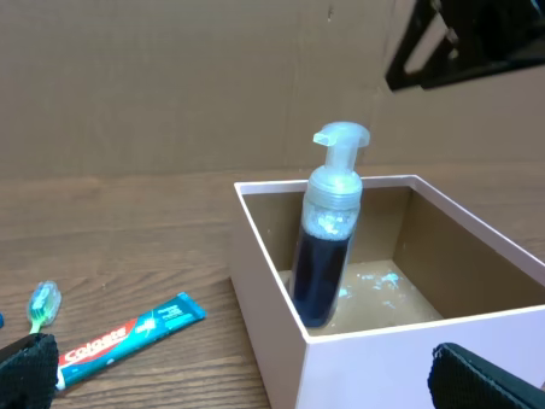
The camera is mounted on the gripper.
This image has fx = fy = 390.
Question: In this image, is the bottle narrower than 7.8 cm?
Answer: Yep

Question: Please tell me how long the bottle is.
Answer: 17 cm

